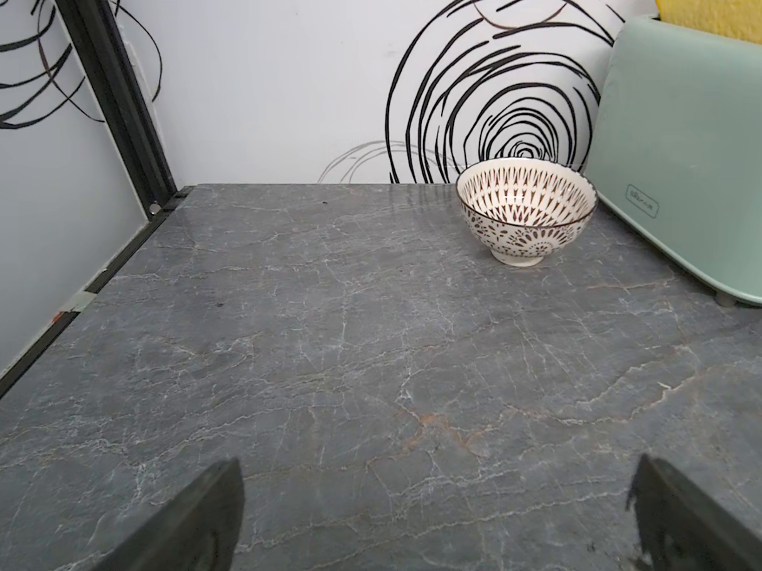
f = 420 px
Prompt: In the camera view, is neither 'the gripper is left of the toaster' nor 'the toaster is right of the gripper' false?
Response: yes

Prompt: Does the left half of the photo contain less or more of the toaster than the right half?
Response: less

